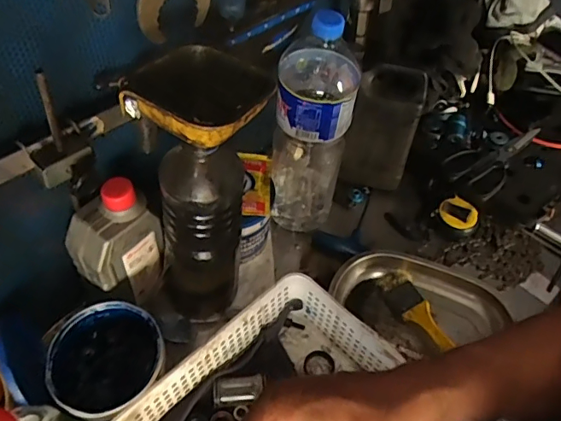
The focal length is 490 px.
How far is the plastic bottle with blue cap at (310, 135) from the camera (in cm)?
58.0
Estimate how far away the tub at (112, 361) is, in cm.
48.3
